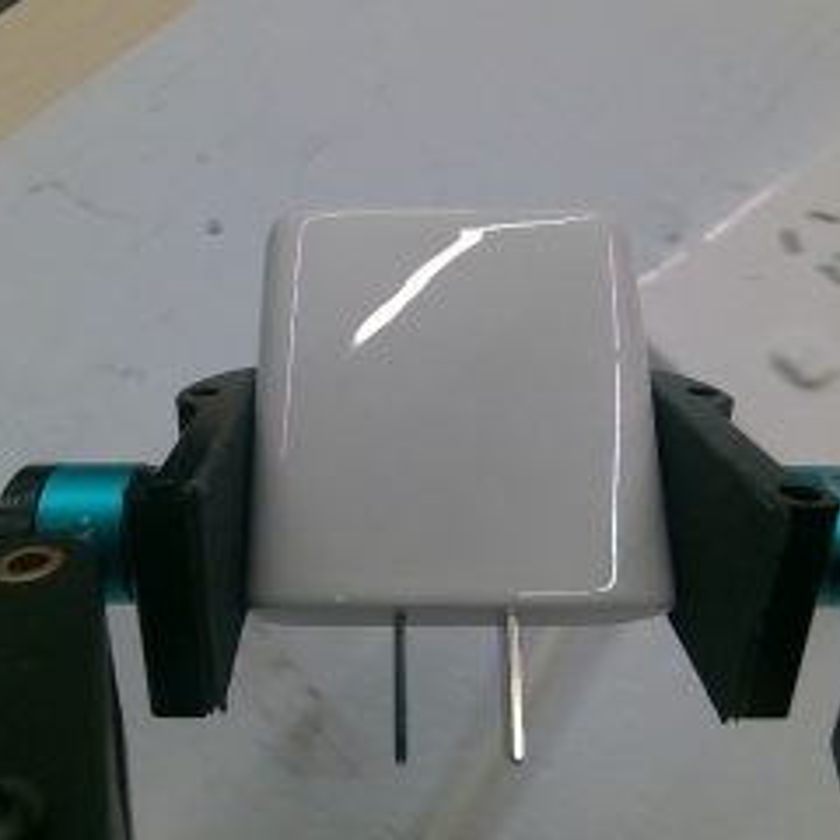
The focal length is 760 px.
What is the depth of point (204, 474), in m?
0.078
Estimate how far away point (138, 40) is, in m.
0.301
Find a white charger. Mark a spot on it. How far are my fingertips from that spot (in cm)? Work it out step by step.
Where the fingertips would meet: at (443, 470), depth ≈ 11.4 cm
White charger: at (456, 484), depth ≈ 9.2 cm
Ahead = object depth − fingertip depth = 9.2 − 11.4 = -2.2 cm
Right of the fingertips ≈ 0.0 cm
Down from the fingertips ≈ 0.0 cm
Total distance = √(ahead² + right² + down²) = √((-2.2)² + 0.0² + 0.0²) = 2.2 cm
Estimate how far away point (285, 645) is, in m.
0.193
